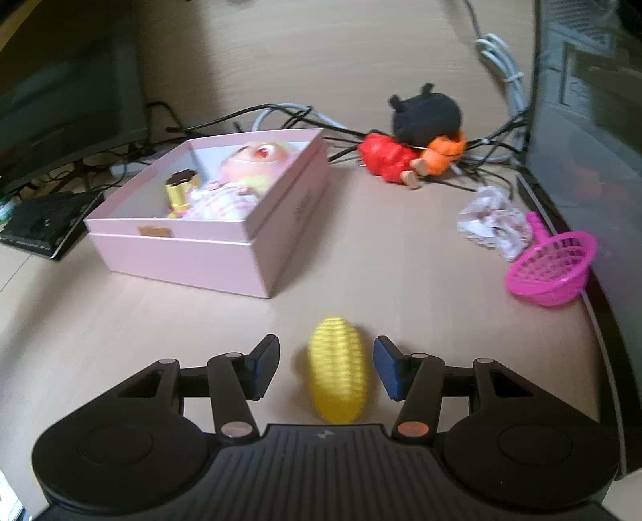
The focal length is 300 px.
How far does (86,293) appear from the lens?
0.24m

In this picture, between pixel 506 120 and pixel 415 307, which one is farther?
pixel 506 120

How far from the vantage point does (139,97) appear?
12.16 inches

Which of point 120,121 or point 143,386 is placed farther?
point 120,121

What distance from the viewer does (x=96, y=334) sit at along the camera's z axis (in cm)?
20.4

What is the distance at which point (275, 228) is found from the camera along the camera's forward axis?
22.1 centimetres

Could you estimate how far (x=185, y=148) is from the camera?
0.35m

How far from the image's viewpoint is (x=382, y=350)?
0.12 metres

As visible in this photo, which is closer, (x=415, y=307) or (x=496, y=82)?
(x=415, y=307)

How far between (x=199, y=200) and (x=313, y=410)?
0.20 metres

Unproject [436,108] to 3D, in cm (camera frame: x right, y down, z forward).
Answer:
(13.0, -18.8, 29.2)

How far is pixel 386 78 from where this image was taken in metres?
0.35

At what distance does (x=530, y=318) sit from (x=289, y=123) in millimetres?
406

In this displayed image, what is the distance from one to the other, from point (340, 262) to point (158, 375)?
0.612 feet

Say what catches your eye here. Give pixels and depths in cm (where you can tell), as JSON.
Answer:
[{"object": "pink box", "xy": [209, 245], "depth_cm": 19.6}, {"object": "pink toy strainer", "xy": [552, 269], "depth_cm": 18.3}, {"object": "monitor", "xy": [68, 108]}, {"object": "crumpled lace cloth", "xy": [496, 223]}, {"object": "doll", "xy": [241, 180], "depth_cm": 26.0}, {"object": "yellow toy corn cob", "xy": [339, 371], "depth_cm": 13.6}]

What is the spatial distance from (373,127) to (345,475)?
17.34 inches

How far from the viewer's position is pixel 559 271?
178 millimetres

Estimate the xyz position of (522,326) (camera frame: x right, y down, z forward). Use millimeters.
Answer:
(143, 40, 180)
